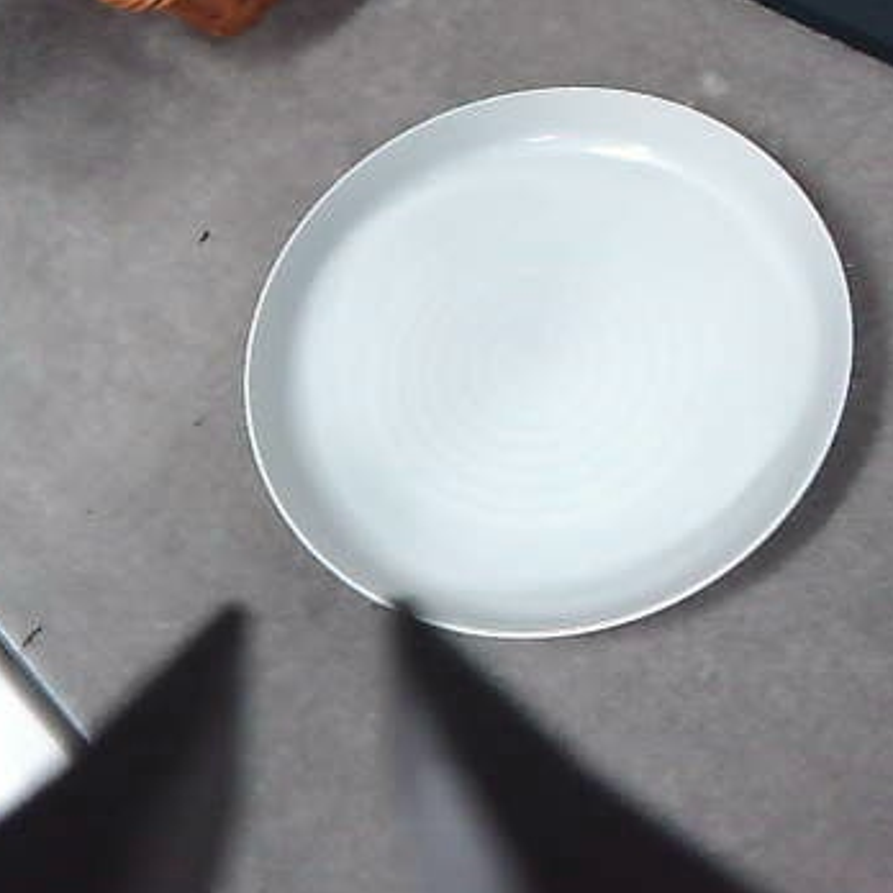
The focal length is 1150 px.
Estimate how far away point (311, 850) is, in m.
0.33
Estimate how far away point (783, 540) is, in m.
0.32
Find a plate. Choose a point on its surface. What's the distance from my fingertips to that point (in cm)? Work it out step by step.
Where the fingertips would meet: pixel (322, 639), depth ≈ 12.3 cm
Plate: pixel (552, 337), depth ≈ 36.9 cm
Forward = object depth - fingertip depth = 36.9 - 12.3 = 24.6 cm
Right of the fingertips ≈ 7.6 cm
Down from the fingertips ≈ -3.7 cm
Distance = √(forward² + right² + down²) = √(24.6² + 7.6² + (-3.7)²) = 26.0 cm
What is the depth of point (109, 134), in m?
0.48
